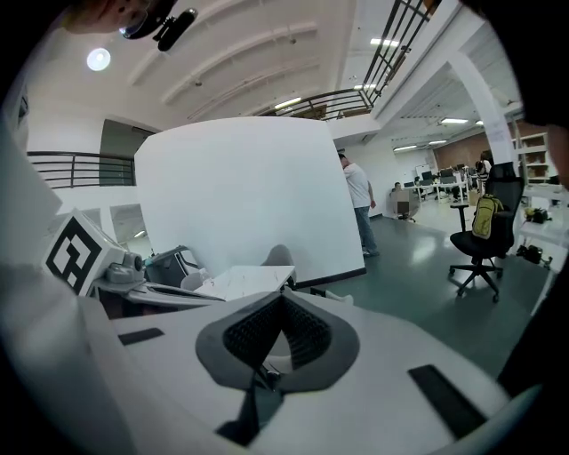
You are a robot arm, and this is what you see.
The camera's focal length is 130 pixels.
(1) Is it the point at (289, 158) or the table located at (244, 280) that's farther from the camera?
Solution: Of the point at (289, 158) and the table located at (244, 280), the more remote from the camera is the point at (289, 158).
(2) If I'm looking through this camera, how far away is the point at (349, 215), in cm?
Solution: The z-distance from the camera to the point at (349, 215) is 155 cm.
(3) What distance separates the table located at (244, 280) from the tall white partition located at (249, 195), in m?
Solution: Going straight from the table located at (244, 280) to the tall white partition located at (249, 195) covers 1.13 m.
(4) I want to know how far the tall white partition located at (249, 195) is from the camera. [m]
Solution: The camera sees the tall white partition located at (249, 195) at a depth of 1.69 m.
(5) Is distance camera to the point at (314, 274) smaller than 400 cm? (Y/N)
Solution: Y
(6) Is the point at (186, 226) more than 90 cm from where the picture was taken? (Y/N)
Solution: Y
